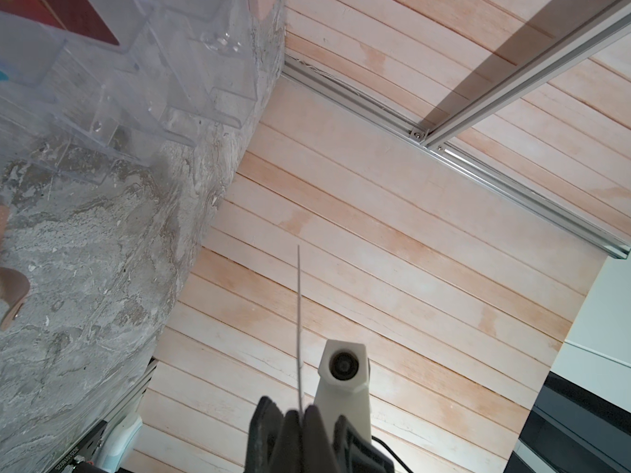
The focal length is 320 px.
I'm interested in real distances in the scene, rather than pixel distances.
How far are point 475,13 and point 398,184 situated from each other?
1.254 feet

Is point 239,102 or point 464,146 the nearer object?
point 239,102

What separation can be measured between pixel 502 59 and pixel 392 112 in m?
0.28

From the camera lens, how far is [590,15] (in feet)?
1.26

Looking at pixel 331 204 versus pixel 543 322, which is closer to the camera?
pixel 331 204

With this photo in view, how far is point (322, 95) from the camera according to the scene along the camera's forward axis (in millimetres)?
755

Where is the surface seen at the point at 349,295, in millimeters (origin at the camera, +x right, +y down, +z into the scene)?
(81, 138, 788)

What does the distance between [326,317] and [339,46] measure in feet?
1.82

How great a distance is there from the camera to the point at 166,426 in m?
0.75

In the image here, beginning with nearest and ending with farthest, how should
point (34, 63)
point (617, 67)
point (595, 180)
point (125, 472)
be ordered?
point (34, 63), point (617, 67), point (125, 472), point (595, 180)

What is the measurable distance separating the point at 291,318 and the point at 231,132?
43.8 cm

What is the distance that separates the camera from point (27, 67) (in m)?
0.15

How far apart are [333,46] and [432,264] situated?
1.701 feet

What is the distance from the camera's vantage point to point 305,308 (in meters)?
0.78

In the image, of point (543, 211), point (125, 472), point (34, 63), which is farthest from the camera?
point (543, 211)

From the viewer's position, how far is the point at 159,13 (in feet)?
0.76

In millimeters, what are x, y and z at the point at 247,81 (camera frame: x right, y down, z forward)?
(-104, -218, 478)

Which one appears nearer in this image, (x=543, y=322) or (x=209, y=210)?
(x=209, y=210)

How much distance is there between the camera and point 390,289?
799 millimetres

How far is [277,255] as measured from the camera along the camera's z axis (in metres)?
0.76

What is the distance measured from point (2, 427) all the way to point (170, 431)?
0.58 meters

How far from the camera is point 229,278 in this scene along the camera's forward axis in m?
0.75

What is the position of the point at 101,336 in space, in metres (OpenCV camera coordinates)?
(-0.263, 0.116, 0.376)
